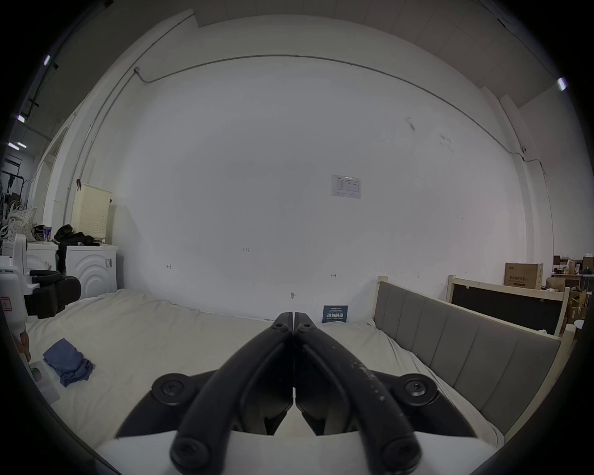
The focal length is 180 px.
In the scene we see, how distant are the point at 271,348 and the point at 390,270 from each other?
1339mm

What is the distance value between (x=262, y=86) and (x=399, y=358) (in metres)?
2.21

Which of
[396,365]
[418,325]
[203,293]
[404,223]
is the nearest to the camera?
[396,365]

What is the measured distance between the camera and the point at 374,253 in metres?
1.19

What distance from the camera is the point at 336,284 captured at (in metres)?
1.17

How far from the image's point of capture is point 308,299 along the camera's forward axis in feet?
3.78

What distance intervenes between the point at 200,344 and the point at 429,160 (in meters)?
2.20

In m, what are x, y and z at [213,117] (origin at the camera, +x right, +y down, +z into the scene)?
(-0.741, -1.061, 1.197)

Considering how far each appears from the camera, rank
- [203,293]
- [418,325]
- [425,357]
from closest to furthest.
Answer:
[425,357]
[418,325]
[203,293]

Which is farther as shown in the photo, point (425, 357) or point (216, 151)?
point (216, 151)

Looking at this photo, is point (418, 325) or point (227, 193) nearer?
point (418, 325)

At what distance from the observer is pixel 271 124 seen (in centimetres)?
121.1

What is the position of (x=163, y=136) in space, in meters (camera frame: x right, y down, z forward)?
(-1.296, -0.982, 1.177)

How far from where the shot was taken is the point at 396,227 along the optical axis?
3.961 ft

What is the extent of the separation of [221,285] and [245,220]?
483 mm

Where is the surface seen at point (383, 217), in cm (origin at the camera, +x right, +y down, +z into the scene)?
(64.7, -15.2, 120.8)

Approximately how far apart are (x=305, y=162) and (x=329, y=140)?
0.29m

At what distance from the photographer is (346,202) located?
1.20 meters

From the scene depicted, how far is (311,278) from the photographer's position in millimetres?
1162

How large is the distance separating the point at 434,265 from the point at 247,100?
7.208 ft

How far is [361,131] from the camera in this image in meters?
1.24

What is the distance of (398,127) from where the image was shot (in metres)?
1.27

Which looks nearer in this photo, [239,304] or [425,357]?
[425,357]
